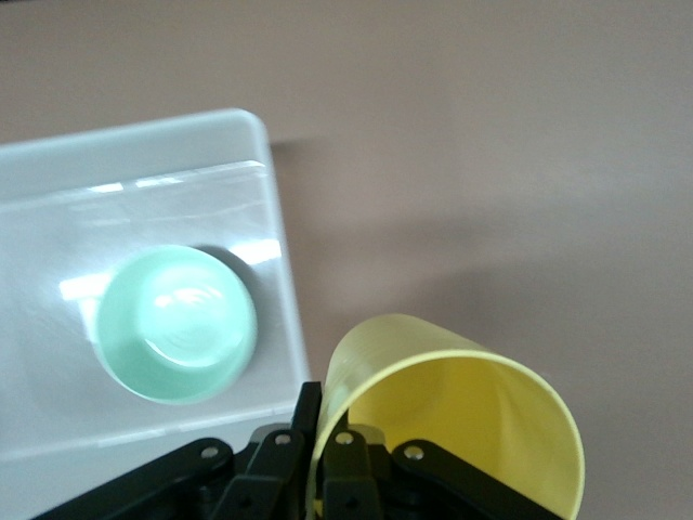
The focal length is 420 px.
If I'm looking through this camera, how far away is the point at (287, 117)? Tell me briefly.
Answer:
Looking through the camera, the point at (287, 117) is about 356 mm away.
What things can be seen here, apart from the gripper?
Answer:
A yellow cup, a green cup and a white plastic bin
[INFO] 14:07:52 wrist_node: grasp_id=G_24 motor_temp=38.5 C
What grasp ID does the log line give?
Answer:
The log line gives the grasp ID as G_24.
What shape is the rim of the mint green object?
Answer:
Round
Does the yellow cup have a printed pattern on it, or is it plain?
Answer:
The yellow cup is plain, with no printed pattern visible.
